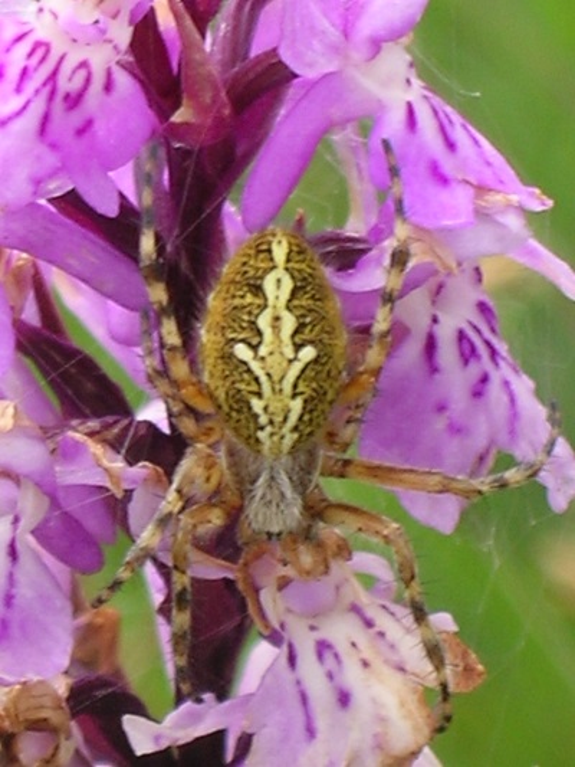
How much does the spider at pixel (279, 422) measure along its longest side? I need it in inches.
~0.9 inches
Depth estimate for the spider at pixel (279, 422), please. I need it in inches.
~4.1 inches
